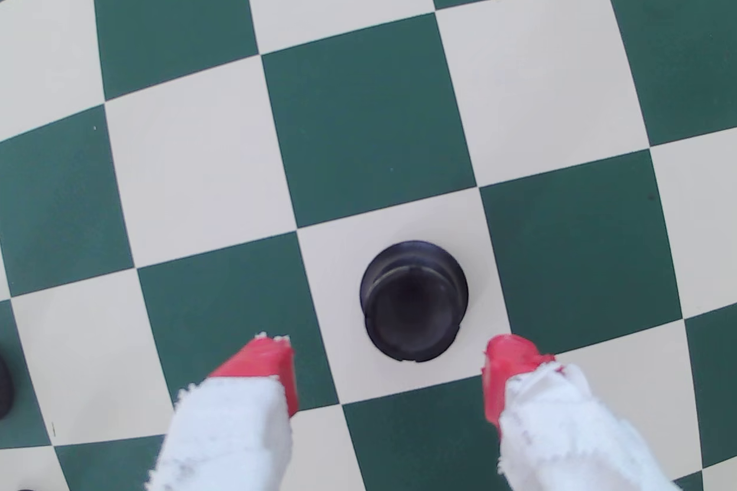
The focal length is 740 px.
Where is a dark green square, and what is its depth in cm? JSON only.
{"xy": [362, 91], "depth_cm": 14.6}
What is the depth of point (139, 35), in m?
0.146
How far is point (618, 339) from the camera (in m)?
0.146
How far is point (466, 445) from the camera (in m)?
0.146
